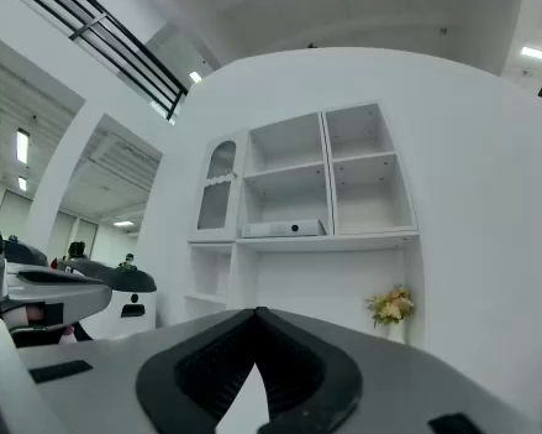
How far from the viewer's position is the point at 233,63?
2.000 metres

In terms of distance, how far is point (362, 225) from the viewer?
83.0 cm

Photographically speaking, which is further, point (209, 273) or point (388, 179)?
point (209, 273)

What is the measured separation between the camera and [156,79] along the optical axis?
1.904m

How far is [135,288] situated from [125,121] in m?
1.606

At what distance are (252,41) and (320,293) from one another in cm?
547.2

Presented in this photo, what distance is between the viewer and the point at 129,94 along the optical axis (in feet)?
4.605

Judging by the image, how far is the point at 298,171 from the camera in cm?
80.4

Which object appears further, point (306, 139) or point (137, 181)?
point (137, 181)

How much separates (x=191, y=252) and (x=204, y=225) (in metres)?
0.153

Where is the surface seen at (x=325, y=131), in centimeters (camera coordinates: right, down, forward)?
(24.9, -38.3, 79.0)

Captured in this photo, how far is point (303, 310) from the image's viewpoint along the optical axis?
807 millimetres

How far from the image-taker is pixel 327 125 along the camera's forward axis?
35.13 inches

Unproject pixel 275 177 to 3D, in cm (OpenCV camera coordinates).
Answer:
(2.4, -18.5, 86.3)

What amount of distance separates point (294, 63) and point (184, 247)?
6.225ft

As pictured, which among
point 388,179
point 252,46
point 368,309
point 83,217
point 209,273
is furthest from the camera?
point 83,217

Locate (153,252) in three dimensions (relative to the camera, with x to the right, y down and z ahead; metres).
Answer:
(-0.956, 0.298, 1.351)

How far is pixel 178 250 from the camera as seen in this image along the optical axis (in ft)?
4.080

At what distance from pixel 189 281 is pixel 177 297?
419 millimetres

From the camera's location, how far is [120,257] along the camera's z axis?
5.297m

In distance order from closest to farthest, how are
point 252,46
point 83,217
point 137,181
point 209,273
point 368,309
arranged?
point 368,309, point 209,273, point 137,181, point 252,46, point 83,217

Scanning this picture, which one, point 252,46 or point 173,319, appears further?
point 252,46

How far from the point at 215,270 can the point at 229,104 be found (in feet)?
5.030
